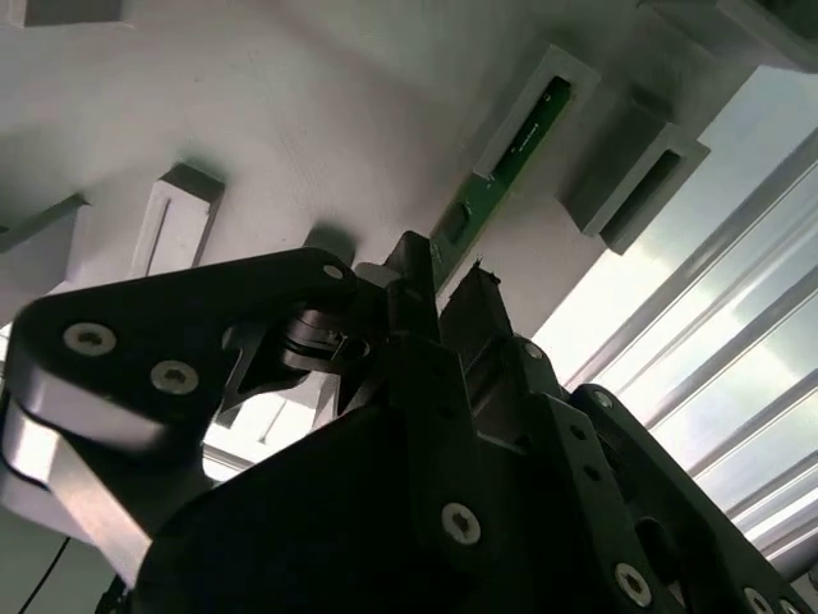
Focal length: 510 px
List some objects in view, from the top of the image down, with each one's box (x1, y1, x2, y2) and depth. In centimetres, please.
gray slotted block: [559, 102, 709, 255], 13.3 cm
gray slotted block: [130, 164, 225, 278], 15.3 cm

